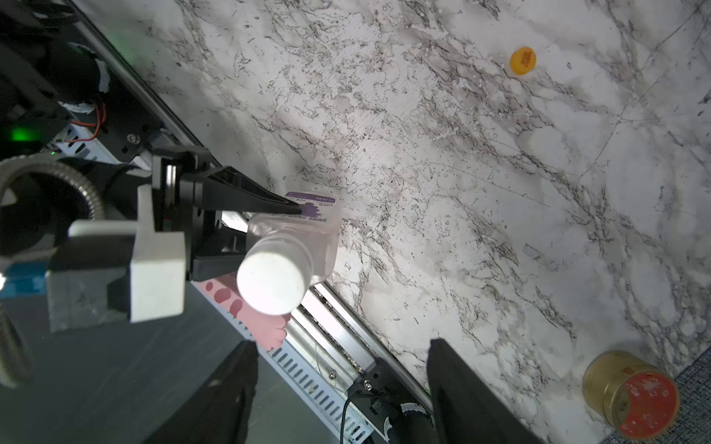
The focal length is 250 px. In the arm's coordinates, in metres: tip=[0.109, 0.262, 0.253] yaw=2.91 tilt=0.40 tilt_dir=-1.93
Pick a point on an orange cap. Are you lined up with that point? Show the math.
Orange cap: pixel (523, 60)
Going straight down, the gripper lands at: (337, 243)
Error right in the image ≈ 0.238 m
Error up in the image ≈ 0.225 m
Image right, in the arm's axes = (cos(yaw), sin(yaw)) = (cos(2.91), sin(2.91)) = (-0.973, 0.230)
Image up, in the arm's axes = (-sin(yaw), cos(yaw)) = (-0.230, -0.973)
Move = error right × image right + error up × image up = 0.238 × (-0.973, 0.230) + 0.225 × (-0.230, -0.973) = (-0.283, -0.164) m
Target = tip + move = (0.109, 0.262) + (-0.283, -0.164) = (-0.174, 0.098) m
Distance to move = √((-0.283)² + (-0.164)²) = 0.327 m
Lined up (within 0.02 m)? 0.327 ≥ 0.02, so no
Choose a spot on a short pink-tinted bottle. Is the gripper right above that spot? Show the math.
Short pink-tinted bottle: pixel (307, 219)
Going straight down, the gripper lands at: (337, 243)
Error right in the image ≈ -0.027 m
Error up in the image ≈ 0.041 m
Image right, in the arm's axes = (cos(yaw), sin(yaw)) = (cos(2.91), sin(2.91)) = (-0.973, 0.230)
Image up, in the arm's axes = (-sin(yaw), cos(yaw)) = (-0.230, -0.973)
Move = error right × image right + error up × image up = -0.027 × (-0.973, 0.230) + 0.041 × (-0.230, -0.973) = (0.017, -0.046) m
Target = tip + move = (0.109, 0.262) + (0.017, -0.046) = (0.126, 0.216) m
Distance to move = √(0.017² + (-0.046)²) = 0.049 m
Lined up (within 0.02 m)? 0.049 ≥ 0.02, so no
